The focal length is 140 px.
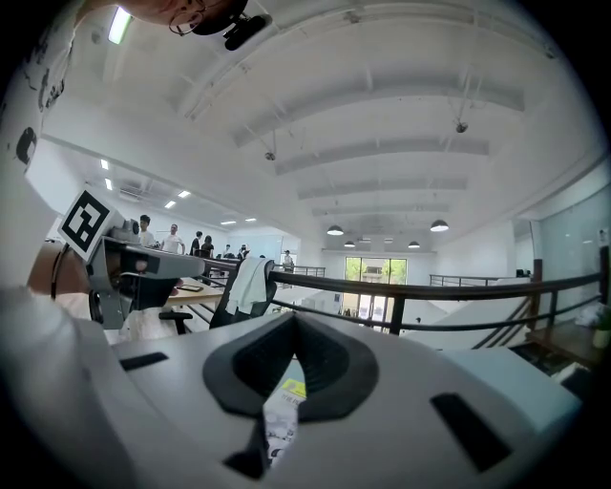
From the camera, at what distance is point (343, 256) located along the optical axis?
6581 millimetres

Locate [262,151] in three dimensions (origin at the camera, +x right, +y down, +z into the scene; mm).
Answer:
(-904, -2285, 3160)

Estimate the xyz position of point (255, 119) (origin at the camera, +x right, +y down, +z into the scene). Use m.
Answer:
(-0.856, -2.457, 2.276)

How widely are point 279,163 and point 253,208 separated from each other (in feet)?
5.01

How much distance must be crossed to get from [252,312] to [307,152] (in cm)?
370.4

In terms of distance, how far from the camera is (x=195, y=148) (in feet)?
6.99

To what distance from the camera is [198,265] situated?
16.1 cm

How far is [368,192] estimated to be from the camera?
4365 mm

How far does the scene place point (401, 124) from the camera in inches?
78.81

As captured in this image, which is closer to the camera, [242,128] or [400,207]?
[242,128]

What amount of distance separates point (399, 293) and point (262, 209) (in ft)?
12.48

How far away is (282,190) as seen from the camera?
15.167 feet

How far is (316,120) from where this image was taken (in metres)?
2.35

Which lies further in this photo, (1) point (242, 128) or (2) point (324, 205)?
(2) point (324, 205)

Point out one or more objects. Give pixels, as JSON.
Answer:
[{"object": "book", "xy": [282, 408]}]

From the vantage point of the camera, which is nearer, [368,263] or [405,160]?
[405,160]

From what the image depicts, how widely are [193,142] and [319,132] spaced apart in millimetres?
2582

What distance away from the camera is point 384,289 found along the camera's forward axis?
71.6cm
